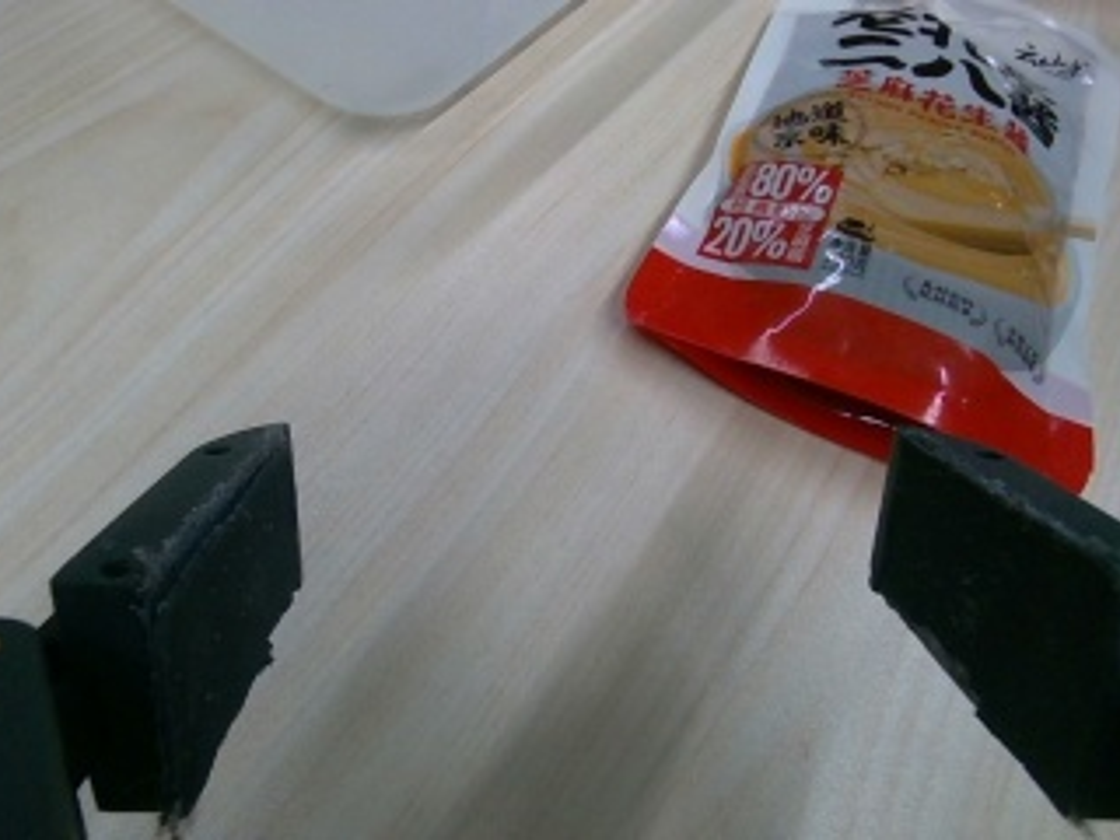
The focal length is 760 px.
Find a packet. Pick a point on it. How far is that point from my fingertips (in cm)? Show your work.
Where the fingertips would meet: pixel (586, 471), depth ~ 11.4 cm
Packet: pixel (862, 281), depth ~ 14.7 cm
Forward = object depth - fingertip depth = 14.7 - 11.4 = 3.3 cm
Right of the fingertips ~ 5.7 cm
Down from the fingertips ~ -3.4 cm
Distance = sqrt(forward**2 + right**2 + down**2) = sqrt(3.3**2 + 5.7**2 + (-3.4)**2) = 7.4 cm
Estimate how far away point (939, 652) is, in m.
0.09
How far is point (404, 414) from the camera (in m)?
0.15
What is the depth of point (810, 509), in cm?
14.5
